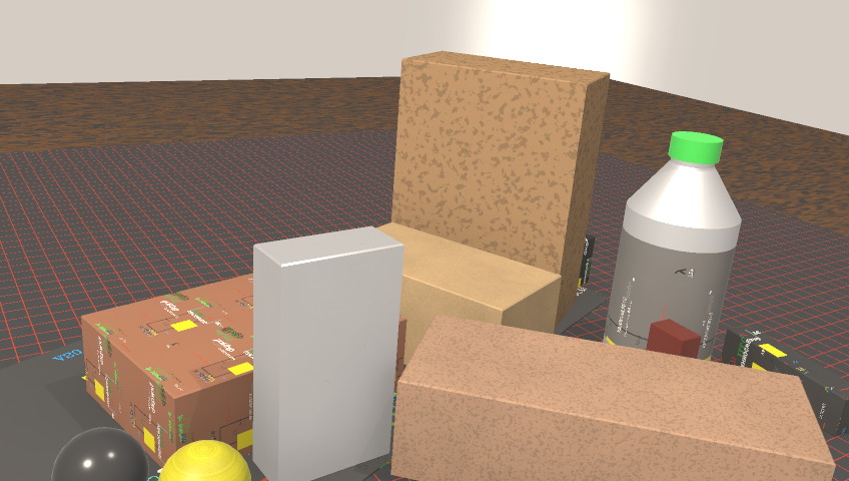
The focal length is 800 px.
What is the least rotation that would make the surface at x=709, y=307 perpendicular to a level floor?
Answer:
About 0 degrees
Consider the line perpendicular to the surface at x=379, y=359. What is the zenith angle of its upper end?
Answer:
About 90 degrees
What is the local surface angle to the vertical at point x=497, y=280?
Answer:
About 90 degrees
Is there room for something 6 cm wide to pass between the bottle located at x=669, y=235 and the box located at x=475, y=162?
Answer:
No
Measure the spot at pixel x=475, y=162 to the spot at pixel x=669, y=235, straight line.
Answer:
About 14 cm
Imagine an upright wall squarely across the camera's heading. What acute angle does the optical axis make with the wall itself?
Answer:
About 70 degrees
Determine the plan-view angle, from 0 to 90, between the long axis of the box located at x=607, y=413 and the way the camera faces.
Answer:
About 78 degrees
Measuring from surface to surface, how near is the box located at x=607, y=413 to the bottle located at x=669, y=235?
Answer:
About 6 cm
